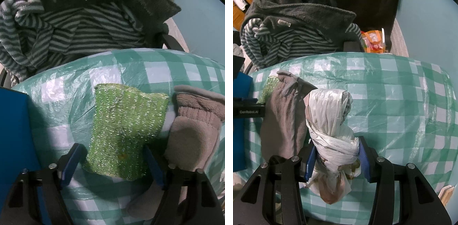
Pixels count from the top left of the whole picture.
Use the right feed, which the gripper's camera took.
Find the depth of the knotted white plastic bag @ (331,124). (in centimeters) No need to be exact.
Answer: 9
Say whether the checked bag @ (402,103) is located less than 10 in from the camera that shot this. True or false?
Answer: True
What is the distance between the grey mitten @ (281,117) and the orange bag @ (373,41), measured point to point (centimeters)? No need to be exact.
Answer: 73
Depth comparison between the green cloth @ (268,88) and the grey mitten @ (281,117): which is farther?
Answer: green cloth
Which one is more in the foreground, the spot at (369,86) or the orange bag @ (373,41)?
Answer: spot at (369,86)
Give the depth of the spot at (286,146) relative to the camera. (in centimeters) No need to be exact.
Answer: 16
